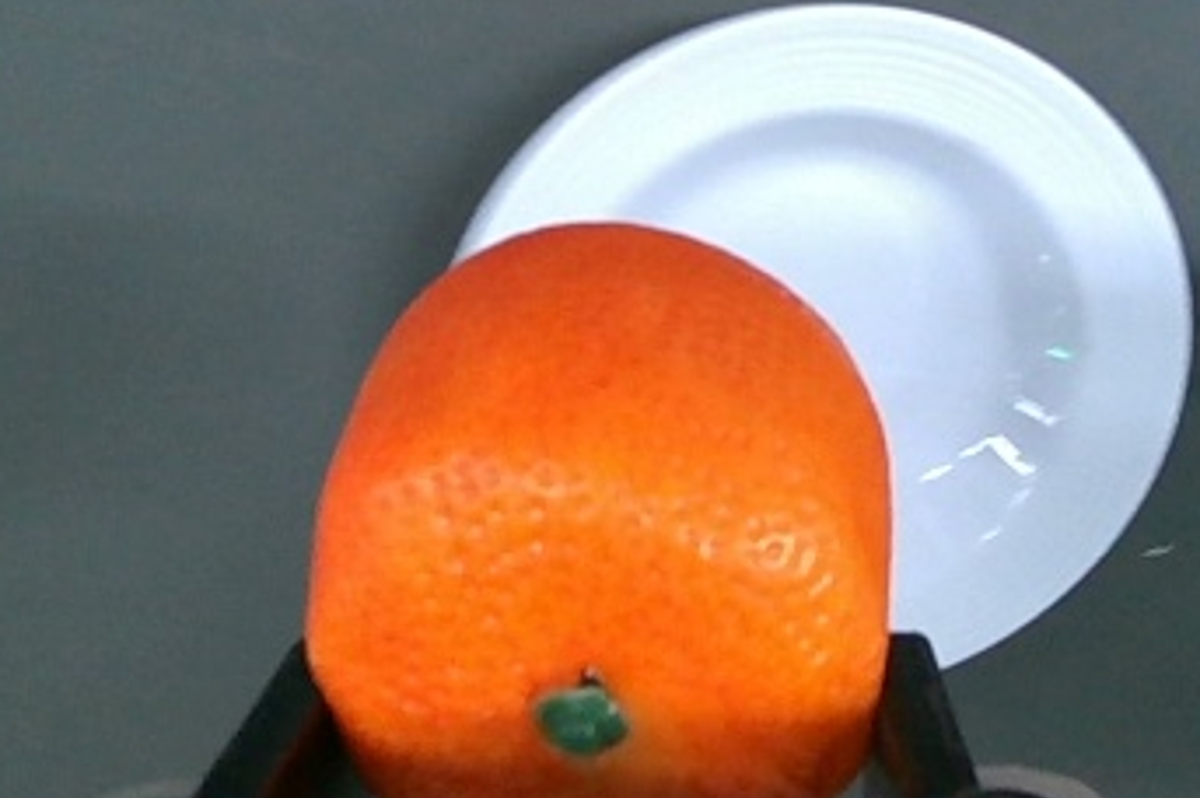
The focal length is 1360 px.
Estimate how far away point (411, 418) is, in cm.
13.9
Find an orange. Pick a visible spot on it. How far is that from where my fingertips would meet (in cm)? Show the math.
Where the fingertips would meet: at (614, 758), depth ≈ 16.4 cm
Orange: at (600, 579), depth ≈ 13.1 cm
Ahead = object depth - fingertip depth = 13.1 - 16.4 = -3.3 cm
Right of the fingertips ≈ 0.1 cm
Down from the fingertips ≈ -3.0 cm
Straight-line distance = √(ahead² + right² + down²) = √((-3.3)² + 0.1² + (-3.0)²) = 4.5 cm
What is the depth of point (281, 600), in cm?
44.2
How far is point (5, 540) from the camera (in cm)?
42.4
